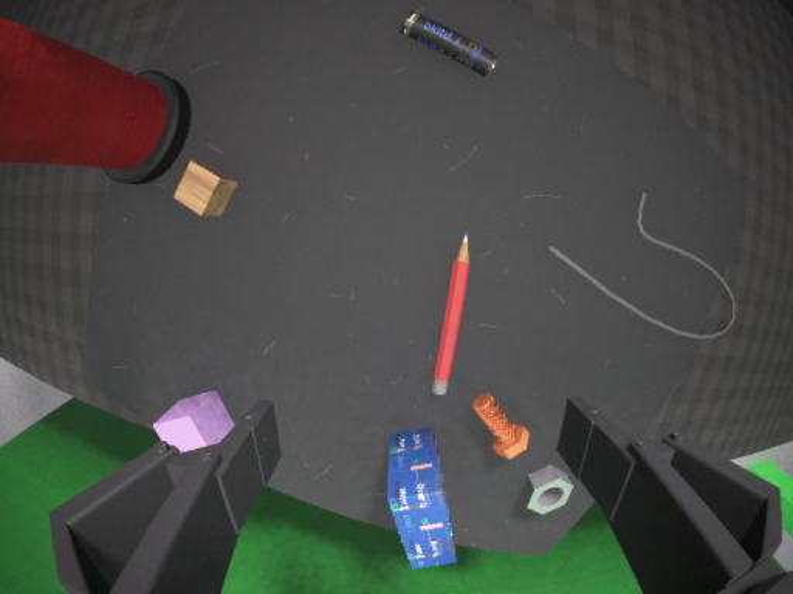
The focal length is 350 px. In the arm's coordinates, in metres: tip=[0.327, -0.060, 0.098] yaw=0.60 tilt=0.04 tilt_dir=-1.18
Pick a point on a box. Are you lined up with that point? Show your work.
Box: at (420, 498)
Going straight down, the gripper lands at: (411, 329)
Error right in the image ≈ 0.004 m
Error up in the image ≈ -0.083 m
Image right, in the arm's axes = (cos(yaw), sin(yaw)) = (cos(0.60), sin(0.60)) = (0.825, 0.565)
Image up, in the arm's axes = (-sin(yaw), cos(yaw)) = (-0.565, 0.825)
Move = error right × image right + error up × image up = 0.004 × (0.825, 0.565) + (-0.083) × (-0.565, 0.825) = (0.050, -0.066) m
Target = tip + move = (0.327, -0.060) + (0.050, -0.066) = (0.377, -0.126) m
Distance to move = √(0.050² + (-0.066)²) = 0.083 m
Lined up (within 0.02 m)? 0.083 ≥ 0.02, so no
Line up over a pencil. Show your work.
Pencil: at (451, 319)
Going straight down, the gripper lands at: (411, 329)
Error right in the image ≈ 0.025 m
Error up in the image ≈ 0.011 m
Image right, in the arm's axes = (cos(yaw), sin(yaw)) = (cos(0.60), sin(0.60)) = (0.825, 0.565)
Image up, in the arm's axes = (-sin(yaw), cos(yaw)) = (-0.565, 0.825)
Move = error right × image right + error up × image up = 0.025 × (0.825, 0.565) + 0.011 × (-0.565, 0.825) = (0.014, 0.023) m
Target = tip + move = (0.327, -0.060) + (0.014, 0.023) = (0.341, -0.037) m
Distance to move = √(0.014² + 0.023²) = 0.027 m
Already lined up (within 0.02 m)? 0.027 ≥ 0.02, so no
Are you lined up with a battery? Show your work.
Battery: at (448, 42)
Going straight down, the gripper lands at: (411, 329)
Error right in the image ≈ 0.021 m
Error up in the image ≈ 0.193 m
Image right, in the arm's axes = (cos(yaw), sin(yaw)) = (cos(0.60), sin(0.60)) = (0.825, 0.565)
Image up, in the arm's axes = (-sin(yaw), cos(yaw)) = (-0.565, 0.825)
Move = error right × image right + error up × image up = 0.021 × (0.825, 0.565) + 0.193 × (-0.565, 0.825) = (-0.092, 0.171) m
Target = tip + move = (0.327, -0.060) + (-0.092, 0.171) = (0.235, 0.111) m
Distance to move = √((-0.092)² + 0.171²) = 0.194 m
Lined up (within 0.02 m)? 0.194 ≥ 0.02, so no
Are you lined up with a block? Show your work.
Block: at (195, 423)
Going straight down, the gripper lands at: (411, 329)
Error right in the image ≈ -0.153 m
Error up in the image ≈ -0.061 m
Image right, in the arm's axes = (cos(yaw), sin(yaw)) = (cos(0.60), sin(0.60)) = (0.825, 0.565)
Image up, in the arm's axes = (-sin(yaw), cos(yaw)) = (-0.565, 0.825)
Move = error right × image right + error up × image up = -0.153 × (0.825, 0.565) + (-0.061) × (-0.565, 0.825) = (-0.092, -0.137) m
Target = tip + move = (0.327, -0.060) + (-0.092, -0.137) = (0.235, -0.197) m
Distance to move = √((-0.092)² + (-0.137)²) = 0.165 m
Lined up (within 0.02 m)? 0.165 ≥ 0.02, so no
